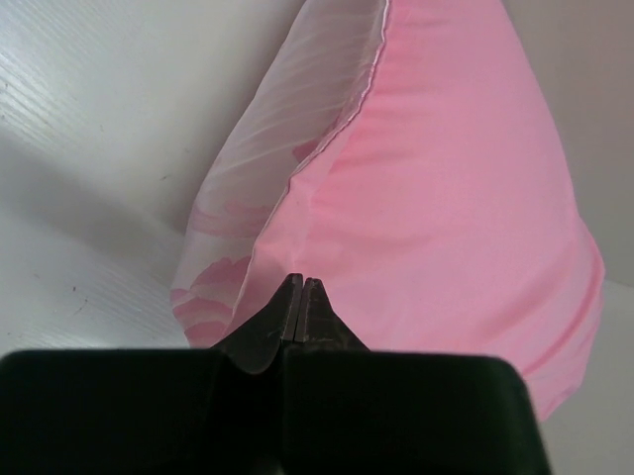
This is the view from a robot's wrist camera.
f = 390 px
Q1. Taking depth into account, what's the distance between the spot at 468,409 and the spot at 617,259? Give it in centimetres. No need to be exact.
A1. That's roughly 98 cm.

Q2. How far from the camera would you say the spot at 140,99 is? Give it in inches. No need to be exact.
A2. 10 in from the camera.

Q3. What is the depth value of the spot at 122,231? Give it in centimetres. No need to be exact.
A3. Its depth is about 27 cm.

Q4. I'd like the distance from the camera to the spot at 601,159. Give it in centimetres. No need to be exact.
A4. 59 cm from the camera.

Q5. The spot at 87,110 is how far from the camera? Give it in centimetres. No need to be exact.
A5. The camera is 23 cm from the spot at 87,110.

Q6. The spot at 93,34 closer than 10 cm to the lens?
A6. no

